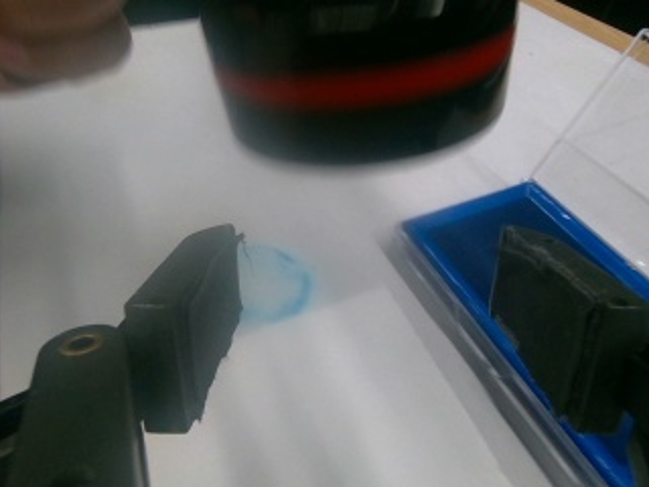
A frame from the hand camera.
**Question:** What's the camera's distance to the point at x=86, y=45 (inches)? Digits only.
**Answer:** 5.0

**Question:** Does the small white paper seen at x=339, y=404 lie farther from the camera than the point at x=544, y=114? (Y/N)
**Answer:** N

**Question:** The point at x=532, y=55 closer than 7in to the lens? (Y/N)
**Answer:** N

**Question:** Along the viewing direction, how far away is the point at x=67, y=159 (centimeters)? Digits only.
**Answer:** 25.6

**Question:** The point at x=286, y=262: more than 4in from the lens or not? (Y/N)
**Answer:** Y

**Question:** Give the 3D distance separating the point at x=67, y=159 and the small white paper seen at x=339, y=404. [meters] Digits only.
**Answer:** 0.210

